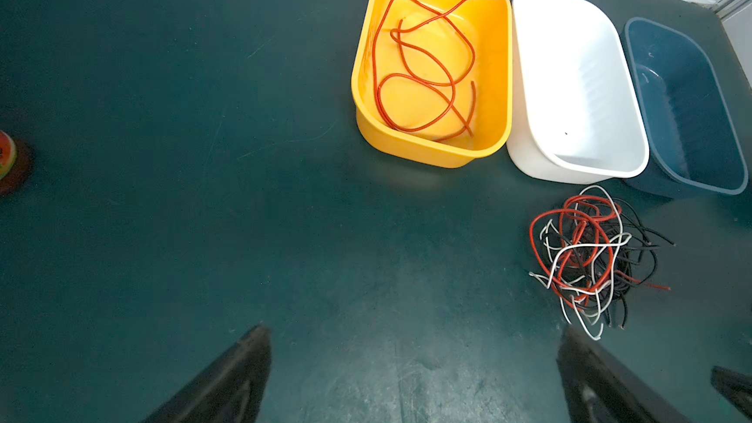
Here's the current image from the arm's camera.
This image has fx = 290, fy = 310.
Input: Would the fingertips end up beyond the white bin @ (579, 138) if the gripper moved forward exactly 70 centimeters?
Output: yes
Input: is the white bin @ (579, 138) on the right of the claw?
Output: yes
